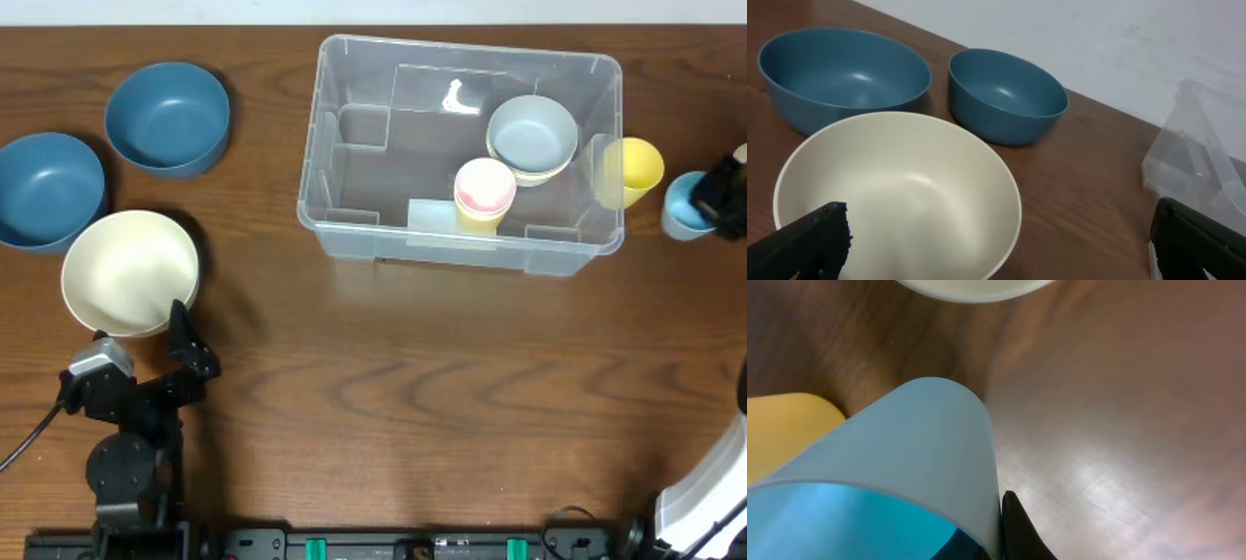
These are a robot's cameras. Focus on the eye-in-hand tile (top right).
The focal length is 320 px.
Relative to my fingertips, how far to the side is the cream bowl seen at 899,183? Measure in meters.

Just about 0.09 meters left.

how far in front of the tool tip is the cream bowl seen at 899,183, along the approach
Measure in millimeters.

About 161 millimeters, forward only.

